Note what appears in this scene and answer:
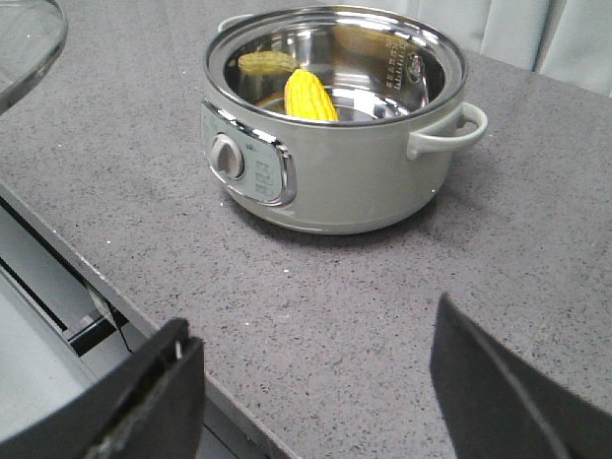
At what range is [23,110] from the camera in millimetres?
616

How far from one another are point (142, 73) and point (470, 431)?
2.312ft

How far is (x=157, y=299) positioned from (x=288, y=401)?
0.142 meters

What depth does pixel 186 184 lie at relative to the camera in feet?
1.697

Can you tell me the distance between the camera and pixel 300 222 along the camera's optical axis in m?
0.426

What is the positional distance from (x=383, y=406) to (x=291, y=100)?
0.287 m

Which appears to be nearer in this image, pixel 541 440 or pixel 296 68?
pixel 541 440

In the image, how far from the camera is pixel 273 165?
386 mm

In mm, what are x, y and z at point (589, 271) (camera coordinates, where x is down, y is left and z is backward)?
(37, -254, -439)

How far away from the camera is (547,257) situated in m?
0.450

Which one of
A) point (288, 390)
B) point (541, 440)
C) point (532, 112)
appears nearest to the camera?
point (541, 440)

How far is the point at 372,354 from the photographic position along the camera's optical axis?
37.5 cm

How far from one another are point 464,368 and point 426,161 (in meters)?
0.330

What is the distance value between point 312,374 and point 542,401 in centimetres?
30.0

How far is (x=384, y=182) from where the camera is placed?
1.312 ft

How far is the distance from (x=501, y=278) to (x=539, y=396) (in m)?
0.379

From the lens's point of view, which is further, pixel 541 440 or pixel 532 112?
pixel 532 112

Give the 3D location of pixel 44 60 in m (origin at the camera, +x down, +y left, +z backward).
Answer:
(-0.108, 0.167, -0.311)

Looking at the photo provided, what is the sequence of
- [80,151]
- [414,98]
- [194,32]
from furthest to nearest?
[194,32] > [80,151] > [414,98]

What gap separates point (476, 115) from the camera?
39.5cm

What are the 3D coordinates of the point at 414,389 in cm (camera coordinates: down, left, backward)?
(11.5, -7.8, -35.5)

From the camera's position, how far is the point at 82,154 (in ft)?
1.815
